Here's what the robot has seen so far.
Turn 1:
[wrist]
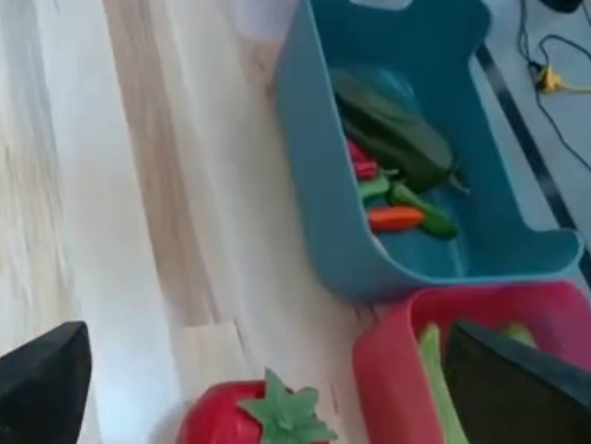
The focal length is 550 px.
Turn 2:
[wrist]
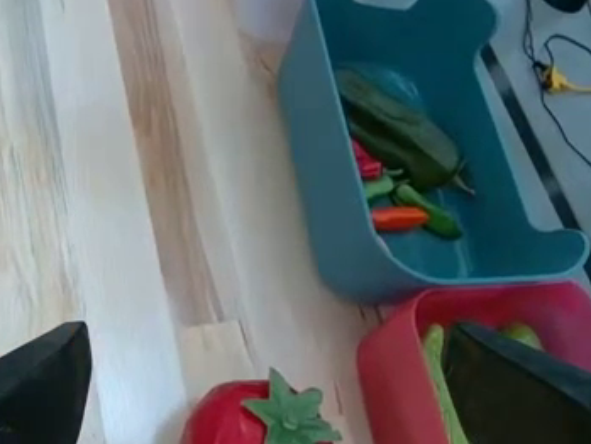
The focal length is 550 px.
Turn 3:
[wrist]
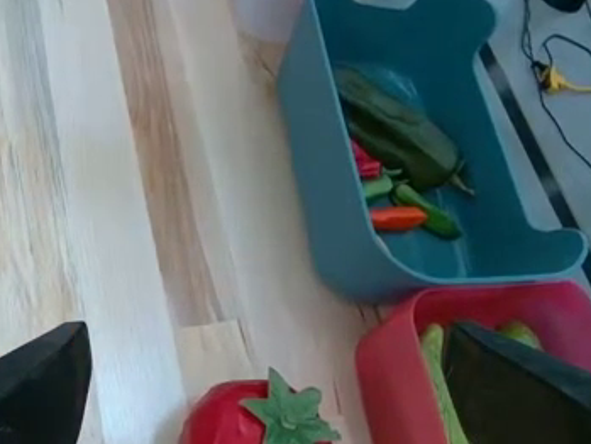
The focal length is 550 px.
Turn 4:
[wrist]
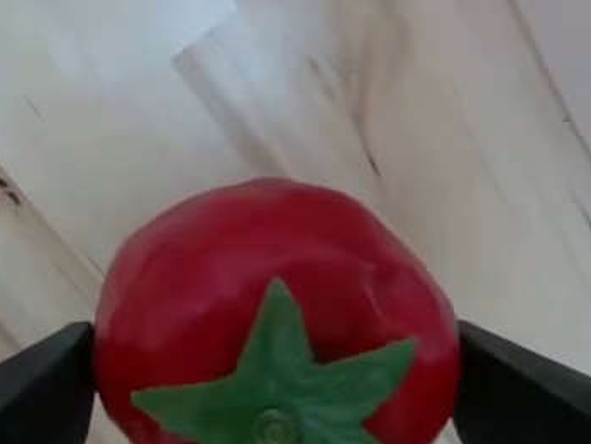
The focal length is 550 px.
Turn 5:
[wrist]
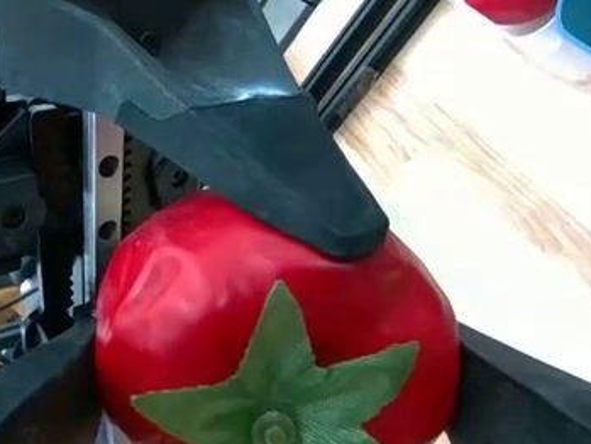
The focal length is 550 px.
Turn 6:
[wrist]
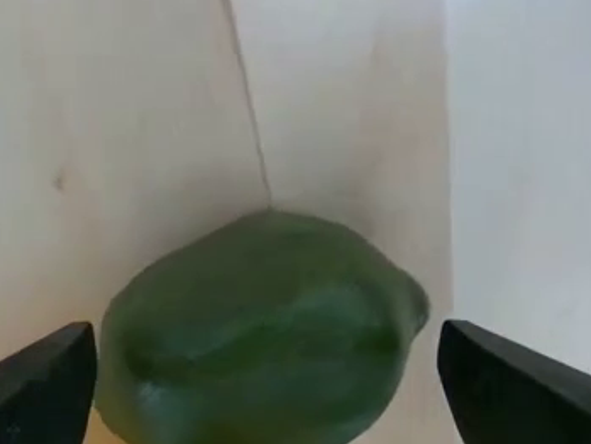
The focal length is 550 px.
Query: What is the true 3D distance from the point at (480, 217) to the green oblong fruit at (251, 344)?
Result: It's about 0.070 metres.
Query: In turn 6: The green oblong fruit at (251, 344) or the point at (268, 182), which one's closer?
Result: The green oblong fruit at (251, 344), I think.
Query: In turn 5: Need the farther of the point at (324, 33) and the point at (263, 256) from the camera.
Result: It would be the point at (324, 33).
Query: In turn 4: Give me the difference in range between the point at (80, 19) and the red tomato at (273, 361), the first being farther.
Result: Depth difference is 0.048 metres.
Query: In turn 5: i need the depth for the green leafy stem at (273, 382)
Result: Maybe 0.081 metres.
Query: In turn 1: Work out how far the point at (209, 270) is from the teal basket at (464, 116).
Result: Looks like 0.210 metres.
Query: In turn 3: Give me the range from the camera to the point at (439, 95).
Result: I'd estimate 0.418 metres.
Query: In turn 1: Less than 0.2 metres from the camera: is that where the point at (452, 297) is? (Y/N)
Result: N.
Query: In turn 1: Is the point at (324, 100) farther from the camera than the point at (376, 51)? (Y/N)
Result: N.
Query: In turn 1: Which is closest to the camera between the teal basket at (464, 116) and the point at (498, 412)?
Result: I'd say the point at (498, 412).
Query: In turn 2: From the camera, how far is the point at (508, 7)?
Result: 2.090 metres from the camera.
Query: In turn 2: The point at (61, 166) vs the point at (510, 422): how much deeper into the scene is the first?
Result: 0.205 metres, approximately.
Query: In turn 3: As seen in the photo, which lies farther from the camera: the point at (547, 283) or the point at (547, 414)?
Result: Looks like the point at (547, 283).
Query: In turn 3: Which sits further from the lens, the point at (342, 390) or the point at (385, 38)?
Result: The point at (385, 38), I'd say.
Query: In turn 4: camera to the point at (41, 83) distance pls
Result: Looks like 0.129 metres.
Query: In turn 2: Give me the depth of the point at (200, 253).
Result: About 0.310 metres from the camera.
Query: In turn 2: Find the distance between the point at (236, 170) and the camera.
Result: Depth: 0.344 metres.
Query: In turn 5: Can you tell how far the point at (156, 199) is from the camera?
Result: It's roughly 0.159 metres from the lens.
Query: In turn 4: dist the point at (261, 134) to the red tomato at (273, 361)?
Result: 0.071 metres
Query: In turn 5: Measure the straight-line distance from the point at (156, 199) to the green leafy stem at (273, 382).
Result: Approximately 0.092 metres.
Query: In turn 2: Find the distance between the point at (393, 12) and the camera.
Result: Roughly 0.389 metres.
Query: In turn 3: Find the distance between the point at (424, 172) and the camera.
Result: 0.377 metres, roughly.
